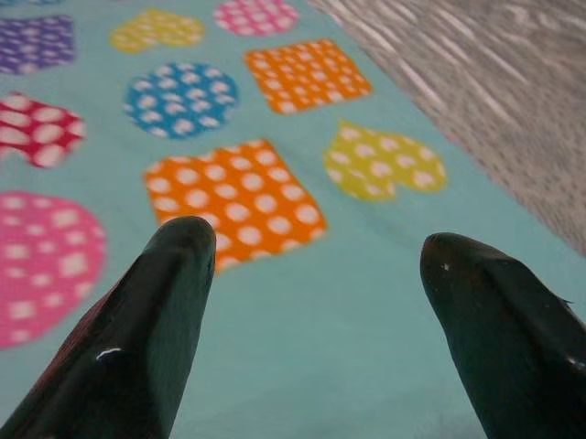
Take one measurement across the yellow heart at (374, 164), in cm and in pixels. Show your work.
Real size ≈ 12.3 cm
Edge pixels: (325, 152), (445, 183)
Apparent size = √((445 − 325)² + (183 − 152)²) = 124 px
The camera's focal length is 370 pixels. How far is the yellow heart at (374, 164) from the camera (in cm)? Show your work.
Distance from the camera = focal length × real size / apparent size = 370 × 12.3 / 124 = 36.7 cm
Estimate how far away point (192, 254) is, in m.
0.083
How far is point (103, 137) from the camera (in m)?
0.373
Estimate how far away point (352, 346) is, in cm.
25.6
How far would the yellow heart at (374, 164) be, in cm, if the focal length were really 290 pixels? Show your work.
Distance from the camera = focal length × real size / apparent size = 290 × 12.3 / 124 = 28.8 cm
